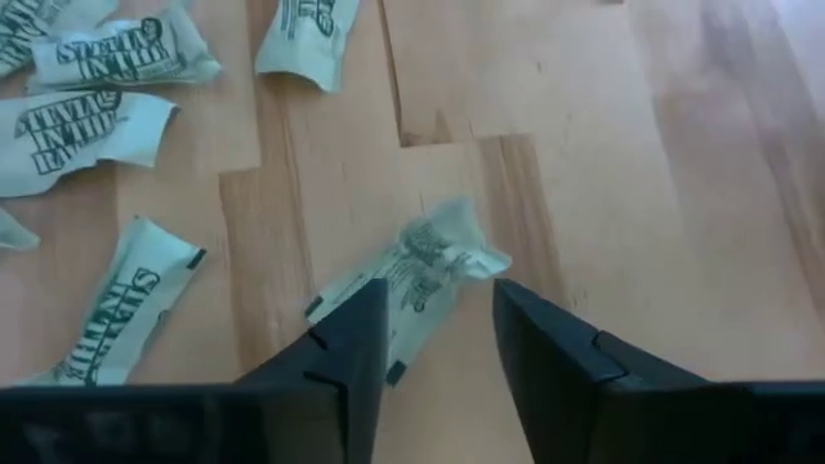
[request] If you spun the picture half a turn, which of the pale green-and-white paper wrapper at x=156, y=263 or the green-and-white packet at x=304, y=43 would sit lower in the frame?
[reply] the green-and-white packet
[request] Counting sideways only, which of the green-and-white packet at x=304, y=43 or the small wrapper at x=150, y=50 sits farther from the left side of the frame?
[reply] the green-and-white packet
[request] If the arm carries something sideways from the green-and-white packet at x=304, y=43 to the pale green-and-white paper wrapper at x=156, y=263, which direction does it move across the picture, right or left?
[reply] left
